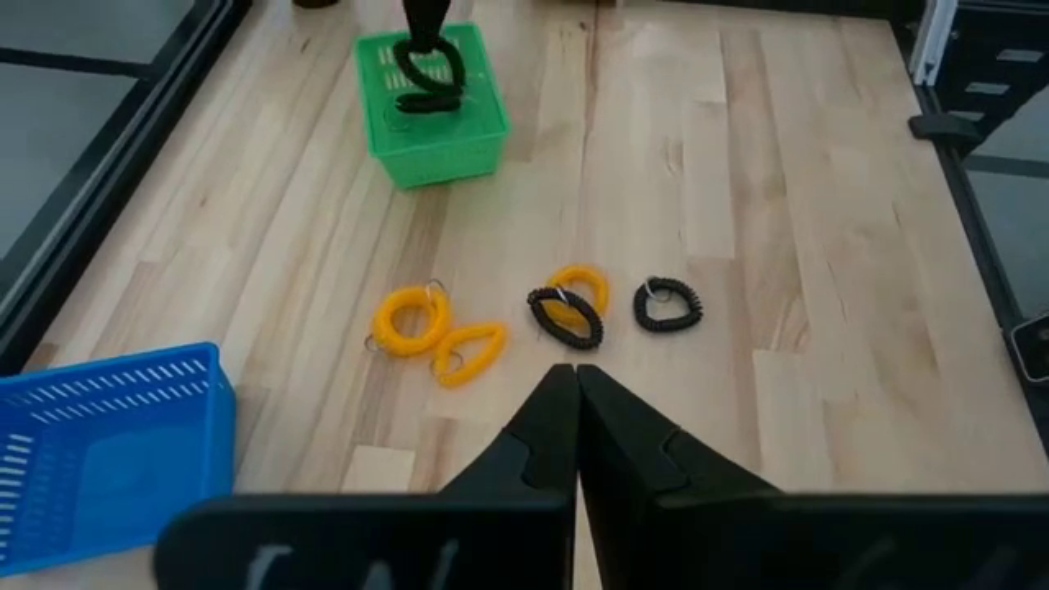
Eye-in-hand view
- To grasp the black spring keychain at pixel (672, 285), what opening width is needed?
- Around 2.0 in, I'd say.
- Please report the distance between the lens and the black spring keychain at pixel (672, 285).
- Estimated at 16.4 in.
